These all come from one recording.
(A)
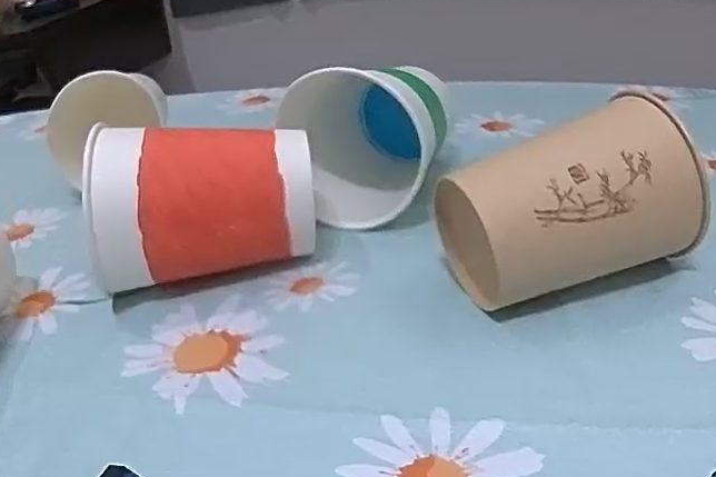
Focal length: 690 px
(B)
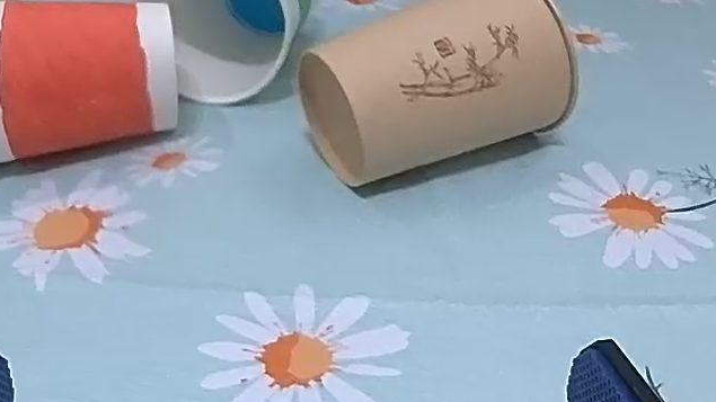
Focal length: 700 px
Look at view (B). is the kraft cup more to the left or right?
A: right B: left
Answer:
A: right
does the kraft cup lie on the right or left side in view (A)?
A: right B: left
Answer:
A: right
